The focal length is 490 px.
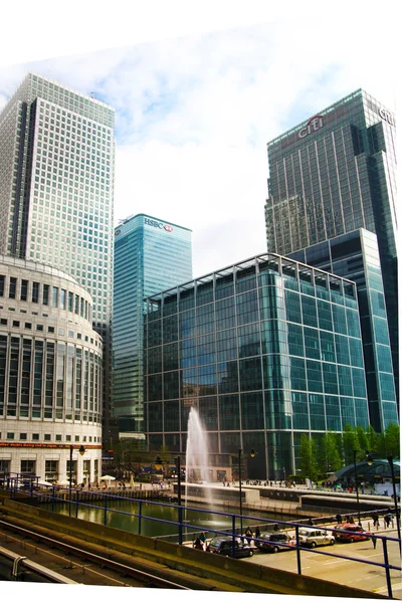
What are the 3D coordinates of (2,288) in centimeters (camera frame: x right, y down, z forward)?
(-2682, -170, 6588)

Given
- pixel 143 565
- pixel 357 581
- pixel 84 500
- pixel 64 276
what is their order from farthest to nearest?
pixel 64 276 → pixel 84 500 → pixel 357 581 → pixel 143 565

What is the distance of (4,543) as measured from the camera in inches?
624

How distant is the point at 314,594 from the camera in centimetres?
973

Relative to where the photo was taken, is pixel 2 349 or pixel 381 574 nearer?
pixel 381 574

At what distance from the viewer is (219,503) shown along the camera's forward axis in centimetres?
5588

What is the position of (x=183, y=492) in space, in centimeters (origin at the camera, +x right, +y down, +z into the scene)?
(-228, 2479, 6312)

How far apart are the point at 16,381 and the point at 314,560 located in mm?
49781

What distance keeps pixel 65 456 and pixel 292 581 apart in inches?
2479

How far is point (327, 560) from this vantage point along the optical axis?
83.6ft

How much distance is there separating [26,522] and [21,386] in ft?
161

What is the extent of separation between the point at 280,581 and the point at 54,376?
206 feet

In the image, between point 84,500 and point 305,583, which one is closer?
point 305,583

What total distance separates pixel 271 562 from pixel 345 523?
48.4 feet

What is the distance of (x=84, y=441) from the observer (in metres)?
71.9

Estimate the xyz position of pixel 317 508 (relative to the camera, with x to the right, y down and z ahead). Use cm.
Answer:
(1117, 1987, 4691)

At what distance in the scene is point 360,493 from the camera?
178ft

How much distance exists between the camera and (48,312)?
6994cm

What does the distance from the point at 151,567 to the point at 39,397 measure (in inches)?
2313

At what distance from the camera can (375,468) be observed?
235 feet

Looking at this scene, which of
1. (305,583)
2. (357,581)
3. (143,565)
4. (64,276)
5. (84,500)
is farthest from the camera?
(64,276)

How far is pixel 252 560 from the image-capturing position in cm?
2644
